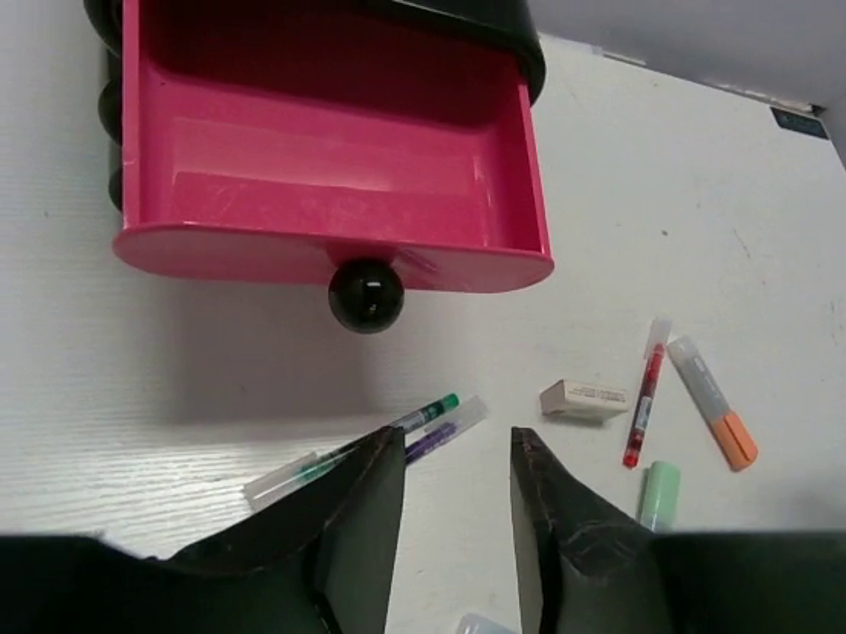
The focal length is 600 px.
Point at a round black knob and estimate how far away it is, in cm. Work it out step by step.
Pixel: (364, 289)
Edge pixels: (330, 296), (402, 296)
Apparent size = 402 - 330 = 72 px
Physical size ≈ 2.9 cm
Depth = focal length · physical size / apparent size = 600 · 2.9 / 72 = 24.2 cm
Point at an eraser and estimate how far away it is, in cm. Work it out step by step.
Pixel: (577, 401)
Edge pixels: (541, 396), (627, 405)
Apparent size = √((627 - 541)² + (405 - 396)²) = 86 px
Physical size ≈ 6.1 cm
Depth = focal length · physical size / apparent size = 600 · 6.1 / 86 = 42.6 cm
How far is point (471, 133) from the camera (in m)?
0.307
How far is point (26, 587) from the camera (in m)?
0.039
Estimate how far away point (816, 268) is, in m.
0.663
